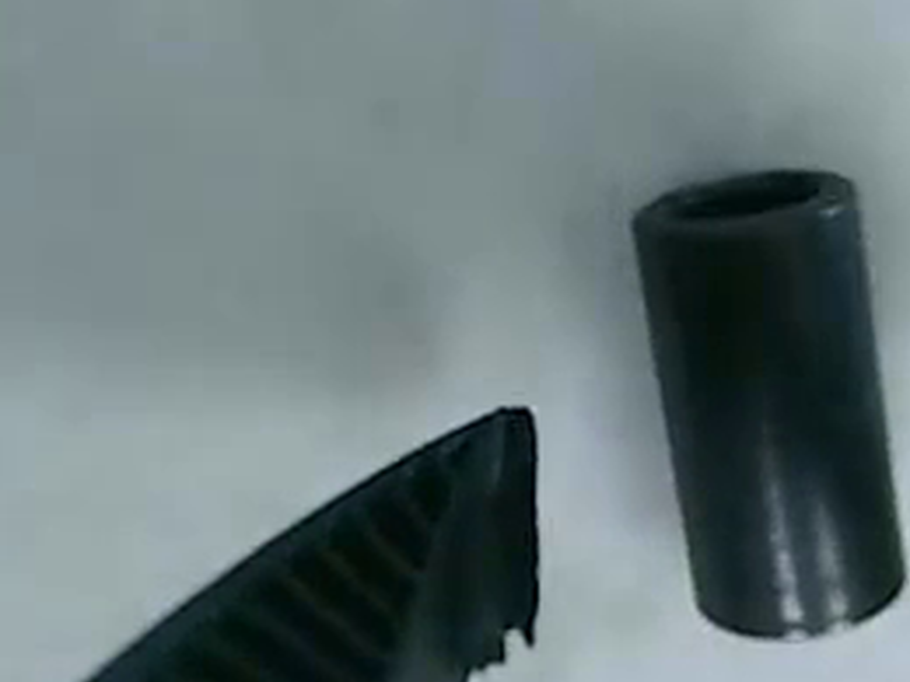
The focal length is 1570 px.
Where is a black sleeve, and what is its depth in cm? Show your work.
Location: (768, 400)
Endpoints: (740, 178), (806, 638)
Apparent span = √((806 - 740)² + (638 - 178)²) = 465 px
Actual span ≈ 3.8 cm
Distance = focal length × actual span / apparent span = 1570 × 3.8 / 465 = 12.8 cm
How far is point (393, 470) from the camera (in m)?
0.116
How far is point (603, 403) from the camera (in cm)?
13.9
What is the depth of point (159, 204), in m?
0.127
